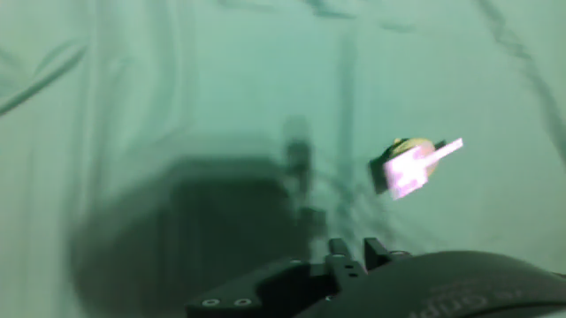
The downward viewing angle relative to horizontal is 74 deg.
